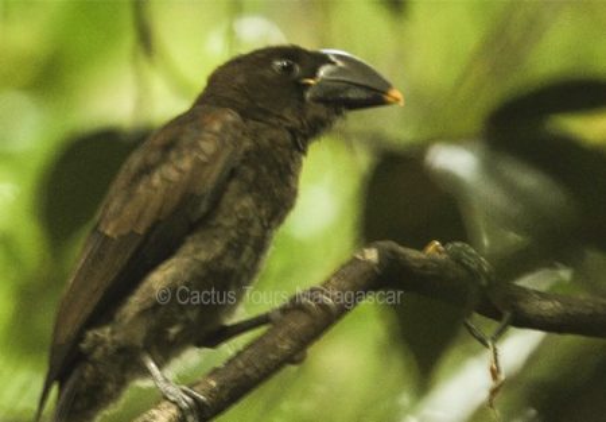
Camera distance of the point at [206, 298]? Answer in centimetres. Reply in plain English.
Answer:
The camera is separated from the point at [206, 298] by 44.9 cm.
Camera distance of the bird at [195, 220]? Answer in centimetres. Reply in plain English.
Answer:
The camera is separated from the bird at [195, 220] by 44.5 cm.
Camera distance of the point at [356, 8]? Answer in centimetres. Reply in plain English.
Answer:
The camera is separated from the point at [356, 8] by 49.8 cm.
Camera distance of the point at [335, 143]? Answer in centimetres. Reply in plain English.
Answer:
The camera is separated from the point at [335, 143] by 48.0 cm.
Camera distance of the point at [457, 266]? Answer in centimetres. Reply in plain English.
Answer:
The camera is separated from the point at [457, 266] by 42.0 cm.
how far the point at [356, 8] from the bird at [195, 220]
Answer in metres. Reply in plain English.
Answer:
Straight-line distance, the point at [356, 8] to the bird at [195, 220]: 0.093 m.
